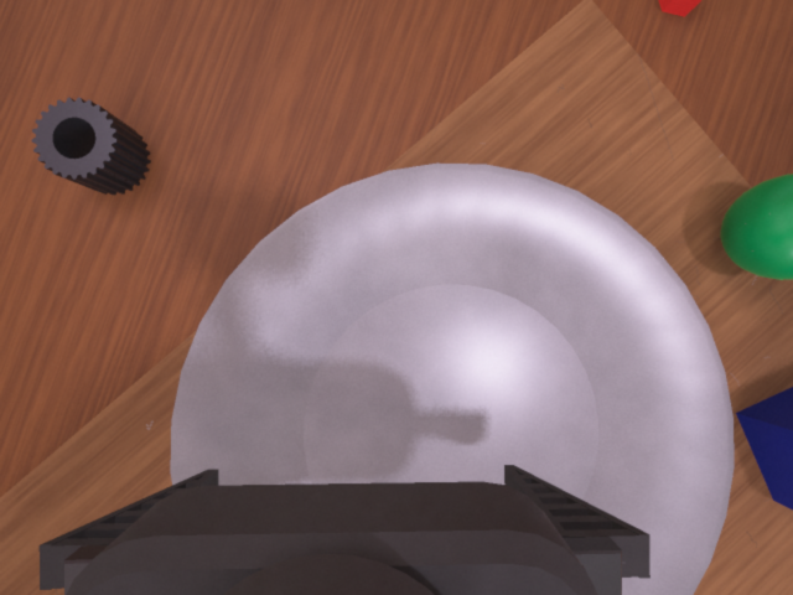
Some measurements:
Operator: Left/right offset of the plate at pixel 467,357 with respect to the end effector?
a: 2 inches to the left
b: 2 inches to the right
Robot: b
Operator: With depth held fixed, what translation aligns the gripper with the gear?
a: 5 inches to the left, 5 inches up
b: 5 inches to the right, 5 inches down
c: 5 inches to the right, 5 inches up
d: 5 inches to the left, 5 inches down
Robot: a
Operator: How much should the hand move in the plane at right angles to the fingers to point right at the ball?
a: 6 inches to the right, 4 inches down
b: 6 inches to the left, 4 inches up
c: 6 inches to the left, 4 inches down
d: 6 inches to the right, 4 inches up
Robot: d
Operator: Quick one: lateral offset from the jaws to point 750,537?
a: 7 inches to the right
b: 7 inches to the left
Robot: a
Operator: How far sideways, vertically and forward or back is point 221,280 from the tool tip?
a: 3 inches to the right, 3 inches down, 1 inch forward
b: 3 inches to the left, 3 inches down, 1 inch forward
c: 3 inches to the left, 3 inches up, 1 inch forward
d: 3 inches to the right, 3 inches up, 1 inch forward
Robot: c
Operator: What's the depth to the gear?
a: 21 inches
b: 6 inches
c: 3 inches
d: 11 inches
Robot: b
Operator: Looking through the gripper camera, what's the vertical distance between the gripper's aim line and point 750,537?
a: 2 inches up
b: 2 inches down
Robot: b
